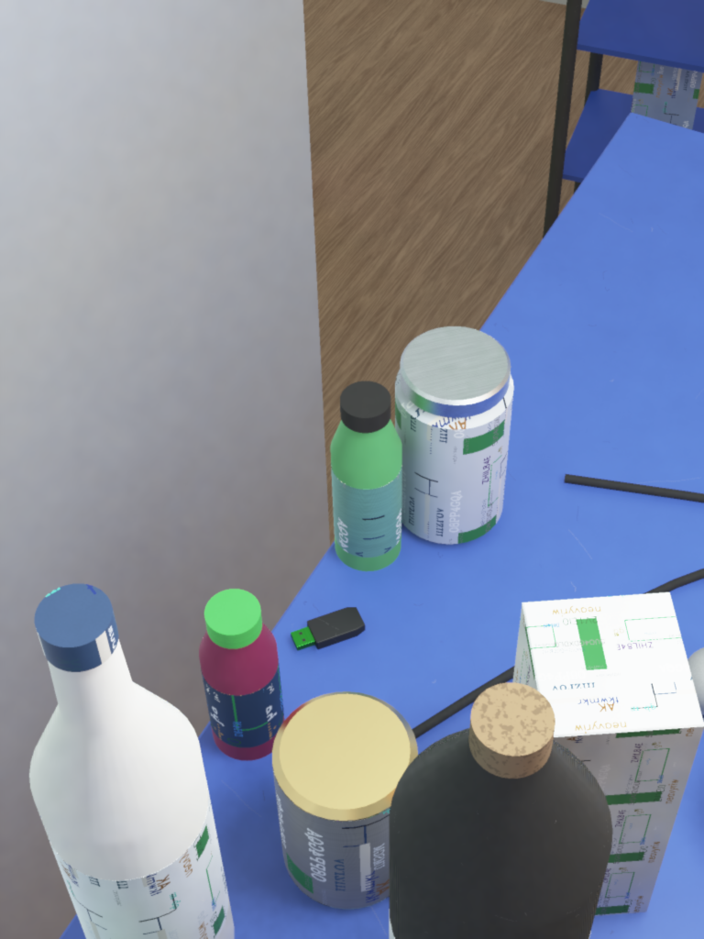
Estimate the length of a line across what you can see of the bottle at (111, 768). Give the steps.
Real span ~ 7.4 cm
Edges: (30, 784), (200, 752)
Span in the image = sqrt((200 - 30)**2 + (784 - 752)**2) = 173 px
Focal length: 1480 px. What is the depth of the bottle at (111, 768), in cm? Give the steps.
Depth = focal length * real span / span in the image = 1480 * 7.4 / 173 = 63.3 cm
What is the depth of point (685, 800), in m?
0.843
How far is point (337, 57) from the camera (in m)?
2.900
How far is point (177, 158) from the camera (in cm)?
127.3
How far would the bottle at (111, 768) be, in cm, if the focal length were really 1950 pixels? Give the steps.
Depth = focal length * real span / span in the image = 1950 * 7.4 / 173 = 83.4 cm
